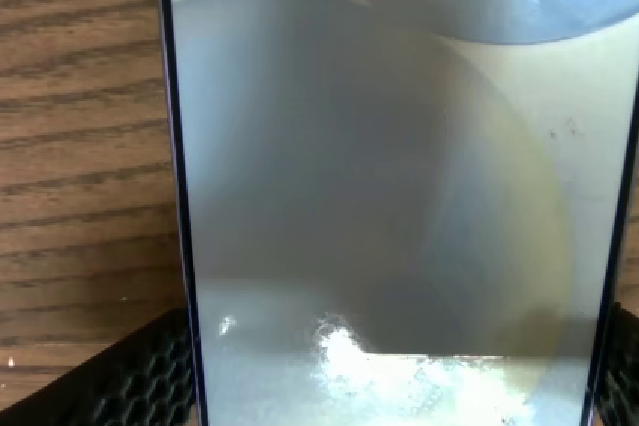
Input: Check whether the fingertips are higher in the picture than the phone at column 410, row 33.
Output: no
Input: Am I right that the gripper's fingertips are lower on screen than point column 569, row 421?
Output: no
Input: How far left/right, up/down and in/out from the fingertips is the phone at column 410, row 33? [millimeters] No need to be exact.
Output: 5 right, 58 up, 3 forward
